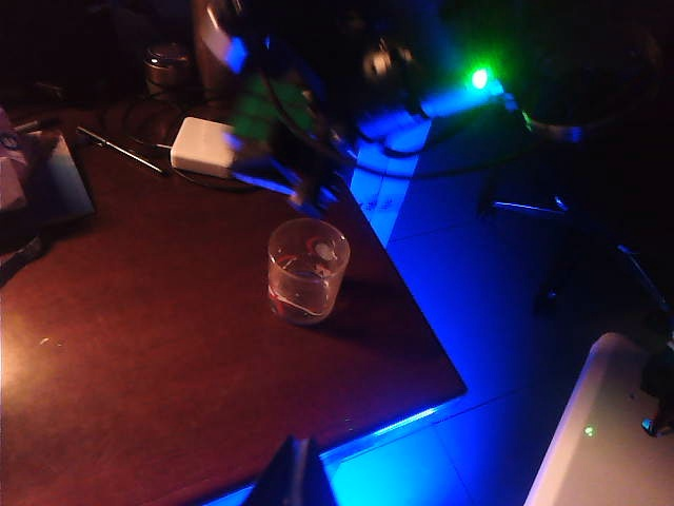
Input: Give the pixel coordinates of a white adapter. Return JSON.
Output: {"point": [204, 147]}
